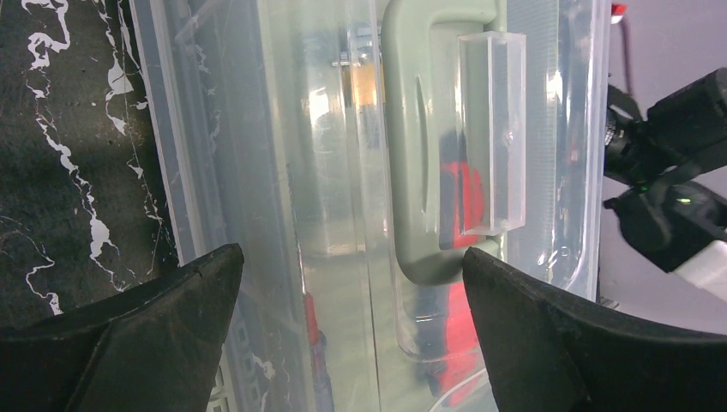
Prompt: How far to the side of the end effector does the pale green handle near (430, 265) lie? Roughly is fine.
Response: right by 3 centimetres

